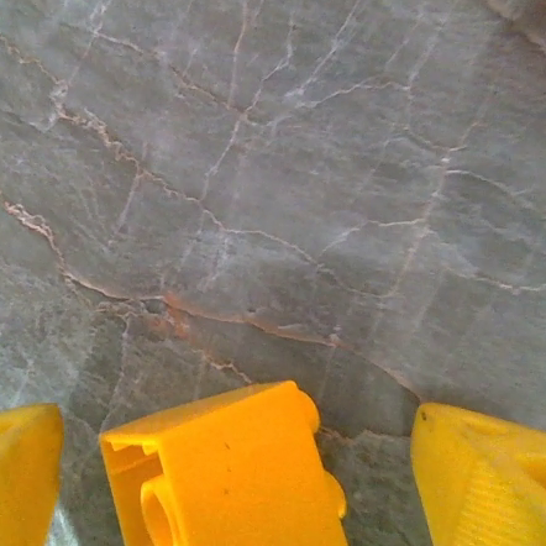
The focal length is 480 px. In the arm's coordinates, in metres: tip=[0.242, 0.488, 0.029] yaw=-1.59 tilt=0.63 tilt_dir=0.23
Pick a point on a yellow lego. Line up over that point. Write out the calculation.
Yellow lego: pixel (227, 472)
Where the gripper would land: (239, 427)
Error right in the picture ≈ 0.001 m
Error up in the picture ≈ -0.004 m
Picture right, in the arm's axes = (cos(yaw), sin(yaw)) = (cos(-1.59), sin(-1.59)) = (-0.019, -1.000)
Picture up, in the arm's axes = (-sin(yaw), cos(yaw)) = (1.000, -0.019)
Move = error right × picture right + error up × picture up = 0.001 × (-0.019, -1.000) + (-0.004) × (1.000, -0.019) = (-0.004, -0.001) m
Target = tip + move = (0.242, 0.488) + (-0.004, -0.001) = (0.238, 0.487) m
Length of the move = √((-0.004)² + (-0.001)²) = 0.004 m
Lined up already (within 0.02 m)? 0.004 < 0.02, so yes
